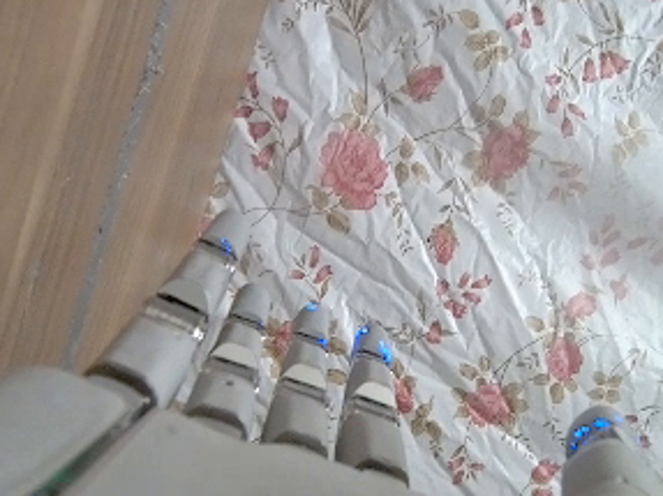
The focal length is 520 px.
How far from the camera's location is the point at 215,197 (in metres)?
0.595

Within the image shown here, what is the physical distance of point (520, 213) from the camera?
61.1cm

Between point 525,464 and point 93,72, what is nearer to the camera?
point 93,72

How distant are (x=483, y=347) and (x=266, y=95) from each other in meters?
0.362

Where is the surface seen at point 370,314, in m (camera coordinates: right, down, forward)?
(0.048, 0.074, 0.599)

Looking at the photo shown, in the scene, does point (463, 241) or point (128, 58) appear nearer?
point (128, 58)

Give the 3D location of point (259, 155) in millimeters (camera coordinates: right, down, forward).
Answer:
(-77, -91, 597)

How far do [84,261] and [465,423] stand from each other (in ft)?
1.521

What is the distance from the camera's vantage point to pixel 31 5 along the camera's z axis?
0.211 meters

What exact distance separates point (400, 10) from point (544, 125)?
0.199 meters

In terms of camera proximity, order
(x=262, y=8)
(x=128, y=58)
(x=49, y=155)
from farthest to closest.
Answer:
(x=262, y=8)
(x=128, y=58)
(x=49, y=155)

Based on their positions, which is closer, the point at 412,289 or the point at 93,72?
the point at 93,72

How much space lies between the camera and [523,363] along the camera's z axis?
1.969ft

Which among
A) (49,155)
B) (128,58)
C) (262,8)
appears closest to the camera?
(49,155)

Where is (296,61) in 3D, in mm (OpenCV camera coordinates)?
(-35, -184, 599)

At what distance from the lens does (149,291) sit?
45.5cm

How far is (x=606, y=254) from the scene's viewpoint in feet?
2.012

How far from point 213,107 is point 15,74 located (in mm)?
296

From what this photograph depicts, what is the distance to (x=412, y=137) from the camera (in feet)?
1.996

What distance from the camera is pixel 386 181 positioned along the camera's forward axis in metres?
0.603

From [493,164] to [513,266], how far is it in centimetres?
11.2

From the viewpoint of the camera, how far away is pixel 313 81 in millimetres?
600

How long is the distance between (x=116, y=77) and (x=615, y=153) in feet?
1.788
